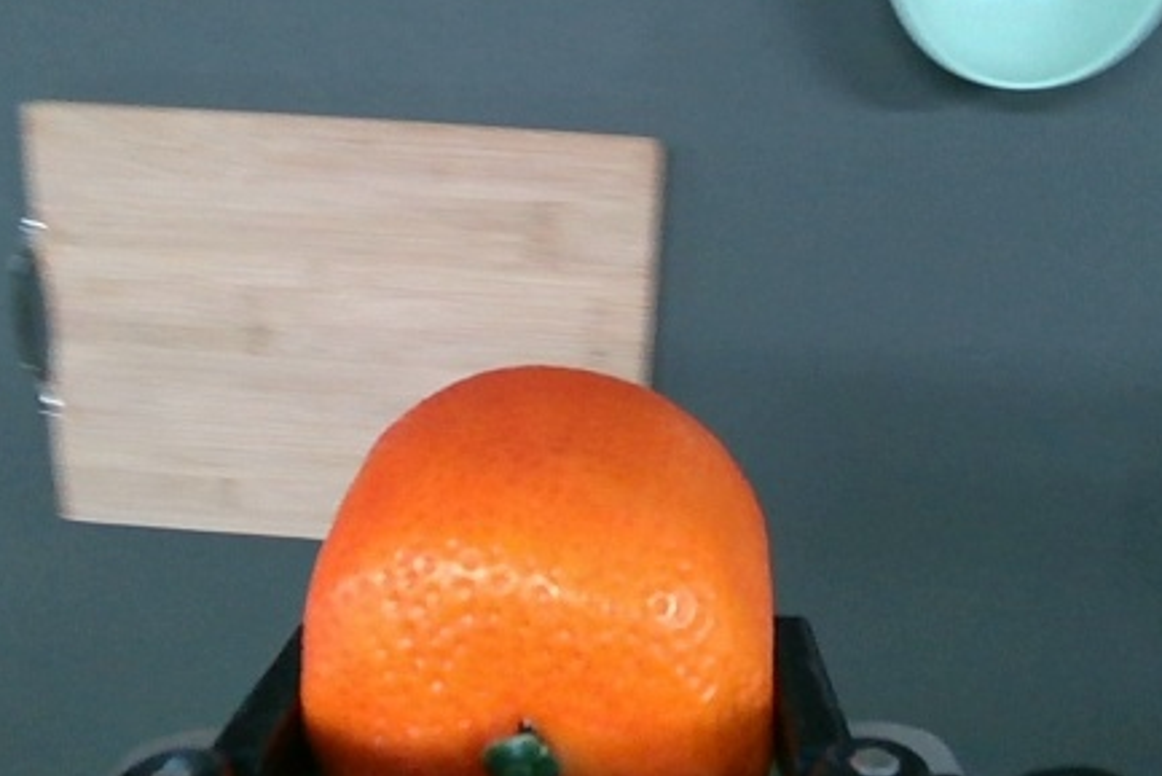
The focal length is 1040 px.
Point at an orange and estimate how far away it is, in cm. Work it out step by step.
Pixel: (538, 621)
Edges: (304, 639), (771, 639)
Apparent size = 771 - 304 = 467 px
Actual size ≈ 5.9 cm
Distance = focal length × actual size / apparent size = 1040 × 5.9 / 467 = 13.1 cm
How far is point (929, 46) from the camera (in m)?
0.484
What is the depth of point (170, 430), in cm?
58.5
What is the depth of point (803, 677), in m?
0.137
